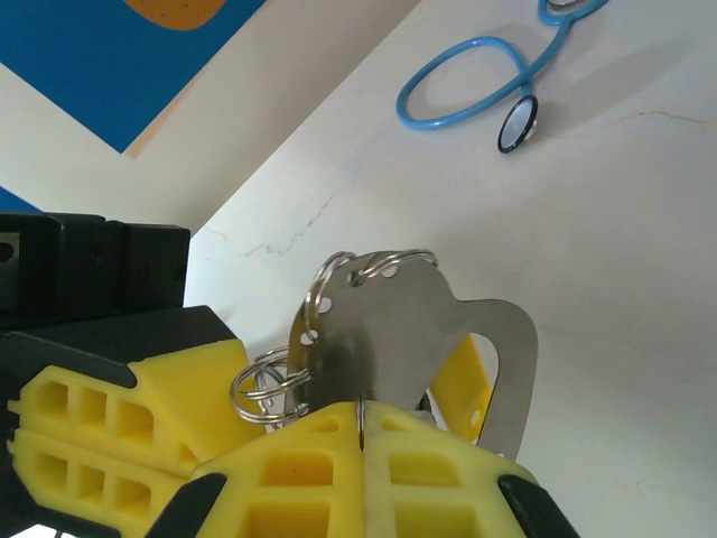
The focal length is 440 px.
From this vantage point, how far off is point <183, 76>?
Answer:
about 22.0 inches
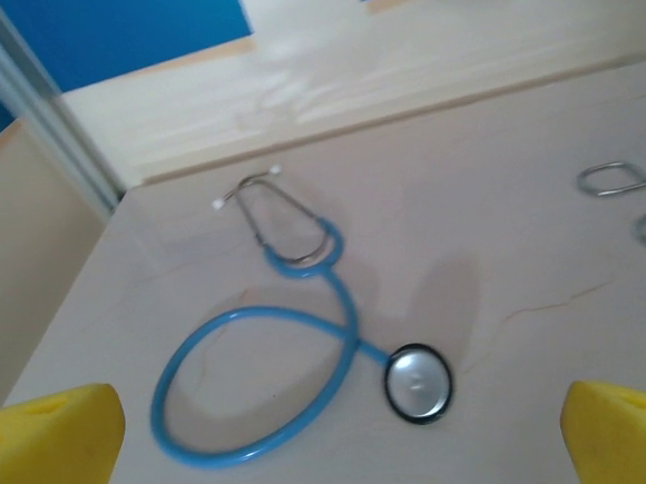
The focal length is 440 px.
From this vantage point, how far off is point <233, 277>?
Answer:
about 15.6 inches
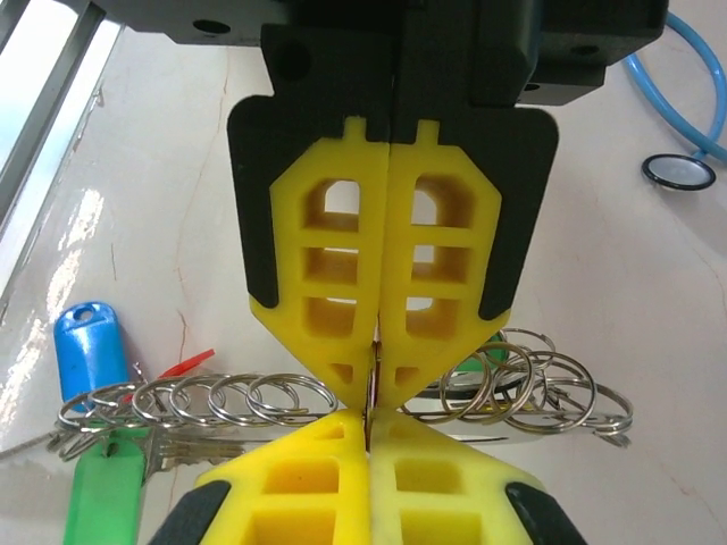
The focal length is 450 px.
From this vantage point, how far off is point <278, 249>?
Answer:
about 3.2 inches
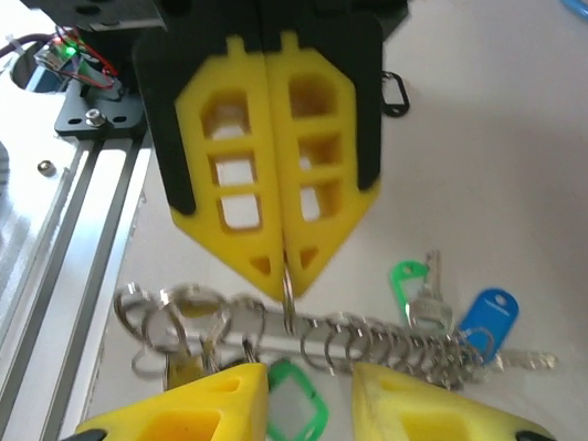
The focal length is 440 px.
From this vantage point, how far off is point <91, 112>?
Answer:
about 12.8 inches
